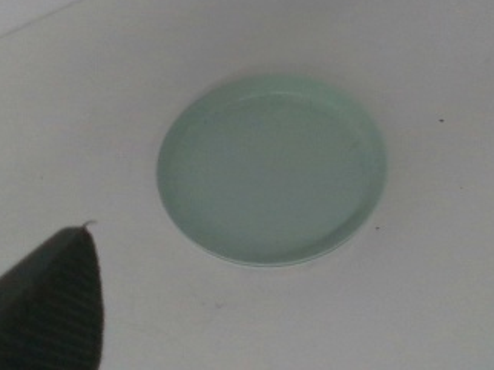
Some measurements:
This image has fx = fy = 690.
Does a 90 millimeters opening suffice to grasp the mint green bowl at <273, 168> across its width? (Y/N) N
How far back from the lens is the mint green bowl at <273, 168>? around 22.5 inches
